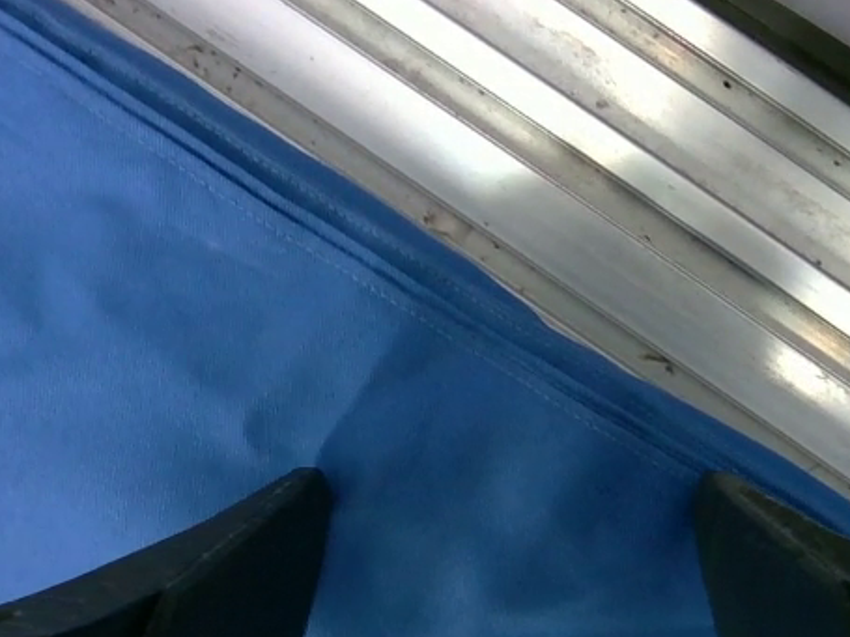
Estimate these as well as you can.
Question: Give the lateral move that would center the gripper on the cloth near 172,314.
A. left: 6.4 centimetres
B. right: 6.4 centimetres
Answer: A

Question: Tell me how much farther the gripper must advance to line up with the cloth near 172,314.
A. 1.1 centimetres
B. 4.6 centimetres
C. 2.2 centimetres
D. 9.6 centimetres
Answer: C

